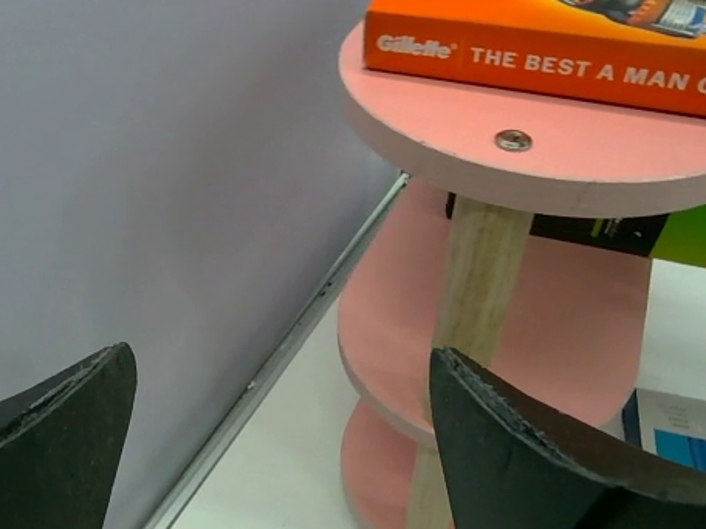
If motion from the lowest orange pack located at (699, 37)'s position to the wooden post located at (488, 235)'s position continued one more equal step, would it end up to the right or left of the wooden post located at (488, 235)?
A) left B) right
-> A)
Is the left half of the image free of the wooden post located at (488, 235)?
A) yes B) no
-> A)
